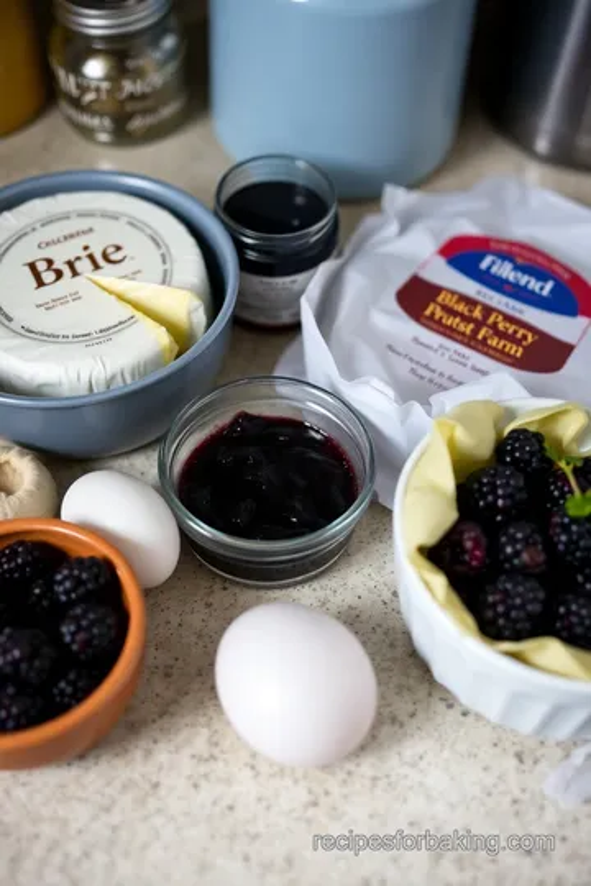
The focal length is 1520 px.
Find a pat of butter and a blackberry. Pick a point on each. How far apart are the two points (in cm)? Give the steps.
Pat of butter: at (161, 307), depth ~ 61.5 cm
Blackberry: at (511, 607), depth ~ 51.8 cm
Gap in the image plane ~ 16.9 cm
Depth gap = 61.5 - 51.8 = 9.7 cm
Straight-line distance = sqrt(gap in the image plane**2 + depth gap**2) = sqrt(16.9**2 + 9.7**2) = 19.5 cm
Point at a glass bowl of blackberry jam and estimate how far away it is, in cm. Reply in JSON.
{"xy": [268, 478], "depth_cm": 58.7}
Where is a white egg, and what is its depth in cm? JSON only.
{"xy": [296, 685], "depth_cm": 51.5}
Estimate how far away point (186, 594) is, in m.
0.592
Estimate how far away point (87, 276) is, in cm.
62.7
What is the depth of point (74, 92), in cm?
70.8
